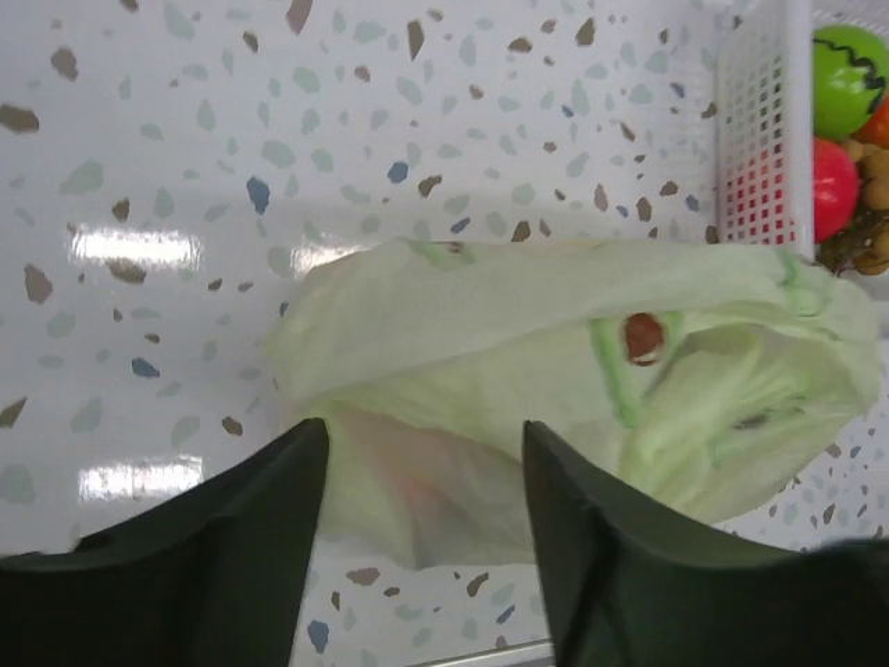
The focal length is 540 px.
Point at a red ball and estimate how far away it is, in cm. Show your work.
Location: (835, 179)
Opposite edges: (835, 145), (835, 232)
Size in pixels = 232 - 145 = 87 px
Actual size ≈ 6.2 cm
Distance from the camera = focal length × actual size / size in pixels = 540 × 6.2 / 87 = 38.5 cm
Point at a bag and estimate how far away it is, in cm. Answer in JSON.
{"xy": [699, 368], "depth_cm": 24.3}
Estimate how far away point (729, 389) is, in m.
0.249
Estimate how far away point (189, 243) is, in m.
0.309
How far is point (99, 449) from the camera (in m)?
0.294
